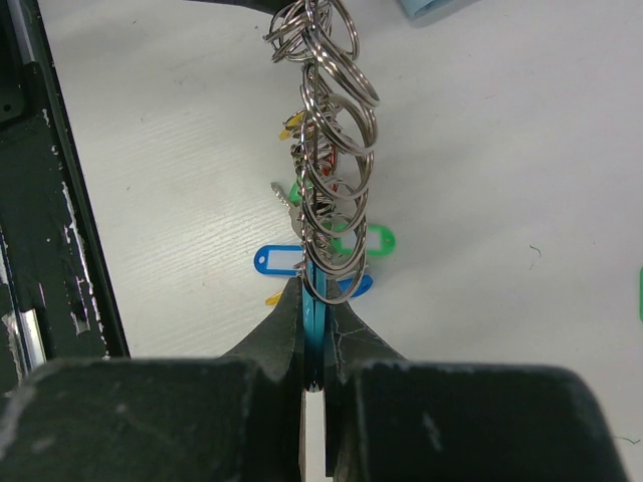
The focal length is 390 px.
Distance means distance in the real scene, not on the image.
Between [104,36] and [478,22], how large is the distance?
314 mm

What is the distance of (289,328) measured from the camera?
0.312 ft

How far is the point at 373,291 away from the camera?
28.3 cm

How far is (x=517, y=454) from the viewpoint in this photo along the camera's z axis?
3.0 cm

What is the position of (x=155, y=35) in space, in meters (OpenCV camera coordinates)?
(-0.142, -0.176, 0.331)

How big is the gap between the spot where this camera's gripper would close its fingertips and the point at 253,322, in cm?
15.0

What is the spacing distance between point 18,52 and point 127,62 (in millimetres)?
95

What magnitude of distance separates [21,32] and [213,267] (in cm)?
27.2

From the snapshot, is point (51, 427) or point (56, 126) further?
point (56, 126)

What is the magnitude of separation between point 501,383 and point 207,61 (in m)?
0.350

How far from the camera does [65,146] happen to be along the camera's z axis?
0.320 m

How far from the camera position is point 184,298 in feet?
0.958

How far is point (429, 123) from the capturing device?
301 millimetres

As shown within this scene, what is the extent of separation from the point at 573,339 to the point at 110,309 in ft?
1.099

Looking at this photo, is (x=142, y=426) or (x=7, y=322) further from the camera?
(x=7, y=322)

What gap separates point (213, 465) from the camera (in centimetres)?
2.9

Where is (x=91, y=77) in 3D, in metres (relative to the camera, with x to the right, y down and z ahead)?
(-0.195, -0.140, 0.329)

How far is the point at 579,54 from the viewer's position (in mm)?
302

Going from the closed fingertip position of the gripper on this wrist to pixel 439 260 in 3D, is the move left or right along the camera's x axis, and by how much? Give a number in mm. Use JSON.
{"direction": "right", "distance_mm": 87}

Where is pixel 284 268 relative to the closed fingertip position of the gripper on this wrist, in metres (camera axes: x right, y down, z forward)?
(-0.025, 0.002, 0.138)

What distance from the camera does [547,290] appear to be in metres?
0.274

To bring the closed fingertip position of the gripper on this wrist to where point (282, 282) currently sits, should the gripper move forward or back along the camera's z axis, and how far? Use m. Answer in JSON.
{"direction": "forward", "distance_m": 0.139}

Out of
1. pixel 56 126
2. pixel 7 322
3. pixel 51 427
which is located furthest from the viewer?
pixel 56 126

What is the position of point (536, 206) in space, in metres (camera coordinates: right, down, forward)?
(0.157, -0.026, 0.285)

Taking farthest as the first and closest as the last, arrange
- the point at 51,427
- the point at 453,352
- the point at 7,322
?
the point at 7,322 > the point at 453,352 > the point at 51,427

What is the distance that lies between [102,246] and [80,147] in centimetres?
8.8
